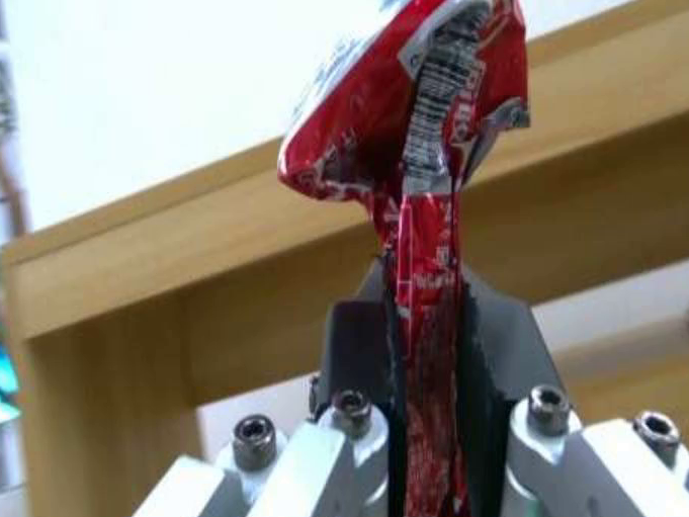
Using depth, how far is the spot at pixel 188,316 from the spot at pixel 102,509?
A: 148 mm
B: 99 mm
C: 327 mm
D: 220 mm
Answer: C
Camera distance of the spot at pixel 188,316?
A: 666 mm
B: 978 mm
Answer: B
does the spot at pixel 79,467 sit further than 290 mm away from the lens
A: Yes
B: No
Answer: A
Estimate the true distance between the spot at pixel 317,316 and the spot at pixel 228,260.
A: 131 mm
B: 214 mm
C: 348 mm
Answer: C
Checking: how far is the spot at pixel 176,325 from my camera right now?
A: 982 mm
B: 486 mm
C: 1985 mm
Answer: A
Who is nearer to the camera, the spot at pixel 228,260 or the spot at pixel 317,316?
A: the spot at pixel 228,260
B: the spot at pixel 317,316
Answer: A
